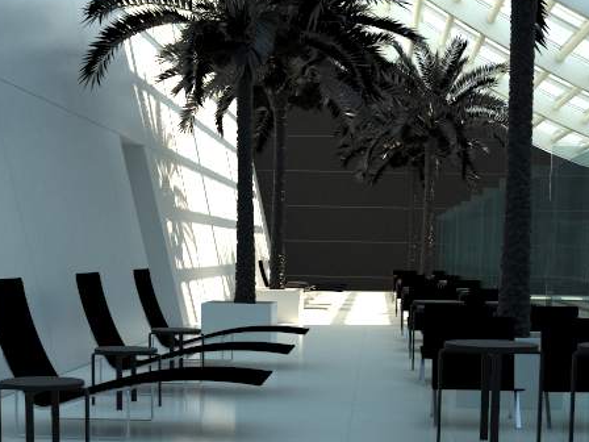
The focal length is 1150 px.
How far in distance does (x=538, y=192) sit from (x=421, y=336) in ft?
14.1

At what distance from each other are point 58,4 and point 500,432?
10.4 m

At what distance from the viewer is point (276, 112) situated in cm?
2277

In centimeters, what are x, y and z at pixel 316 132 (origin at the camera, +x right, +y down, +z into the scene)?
(80, -306, 4163)

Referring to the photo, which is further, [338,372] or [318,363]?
[318,363]

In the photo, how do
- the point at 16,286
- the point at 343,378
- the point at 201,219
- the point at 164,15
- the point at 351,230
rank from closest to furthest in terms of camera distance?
the point at 16,286 → the point at 343,378 → the point at 164,15 → the point at 201,219 → the point at 351,230

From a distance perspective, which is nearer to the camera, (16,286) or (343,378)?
(16,286)

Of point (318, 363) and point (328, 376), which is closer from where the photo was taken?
point (328, 376)

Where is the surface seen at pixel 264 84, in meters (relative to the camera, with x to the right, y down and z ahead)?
(-0.53, -2.49, 22.23)

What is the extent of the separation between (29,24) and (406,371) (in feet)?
21.0

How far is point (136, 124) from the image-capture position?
20709 millimetres

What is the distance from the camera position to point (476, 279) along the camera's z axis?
80.4 feet

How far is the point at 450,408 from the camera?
1032cm

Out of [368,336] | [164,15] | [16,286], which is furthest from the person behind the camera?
[368,336]

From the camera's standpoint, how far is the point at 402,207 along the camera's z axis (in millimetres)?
41316

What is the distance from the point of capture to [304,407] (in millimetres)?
10301

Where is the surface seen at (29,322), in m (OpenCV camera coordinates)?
(-2.11, 0.82, 9.28)

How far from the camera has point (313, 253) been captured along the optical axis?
41.5m

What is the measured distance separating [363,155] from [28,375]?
33.3 metres

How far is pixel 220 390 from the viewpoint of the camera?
37.7ft

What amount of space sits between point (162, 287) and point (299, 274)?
2082cm

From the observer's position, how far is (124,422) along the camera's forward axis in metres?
9.23

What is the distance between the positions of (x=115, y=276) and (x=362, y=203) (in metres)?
25.6
